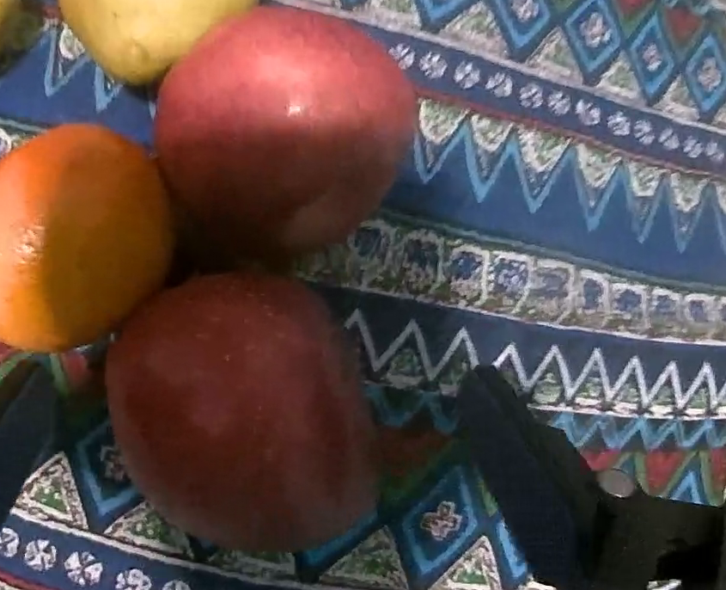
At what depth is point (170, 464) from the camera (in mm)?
105

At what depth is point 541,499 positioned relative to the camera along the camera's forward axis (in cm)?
7.9

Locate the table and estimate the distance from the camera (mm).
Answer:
[605,150], 201 mm

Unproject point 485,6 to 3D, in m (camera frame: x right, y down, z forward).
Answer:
(0.057, -0.117, 0.196)

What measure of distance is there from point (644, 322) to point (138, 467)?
181 mm

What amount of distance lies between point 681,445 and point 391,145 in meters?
0.169

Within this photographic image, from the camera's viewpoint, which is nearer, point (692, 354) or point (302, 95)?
point (302, 95)

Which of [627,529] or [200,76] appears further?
[200,76]

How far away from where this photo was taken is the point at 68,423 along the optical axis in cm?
14.7

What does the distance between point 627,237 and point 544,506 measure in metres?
0.152

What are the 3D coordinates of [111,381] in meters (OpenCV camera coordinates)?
(-0.059, 0.022, 0.115)

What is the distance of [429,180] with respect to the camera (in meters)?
0.188

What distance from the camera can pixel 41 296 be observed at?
105mm

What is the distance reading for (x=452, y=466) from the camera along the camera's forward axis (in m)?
0.174

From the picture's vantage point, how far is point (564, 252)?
0.192m

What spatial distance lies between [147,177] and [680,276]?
0.664 feet

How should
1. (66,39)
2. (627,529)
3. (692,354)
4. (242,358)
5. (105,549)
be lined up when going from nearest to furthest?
(627,529)
(242,358)
(105,549)
(66,39)
(692,354)

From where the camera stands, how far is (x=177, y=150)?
0.118m
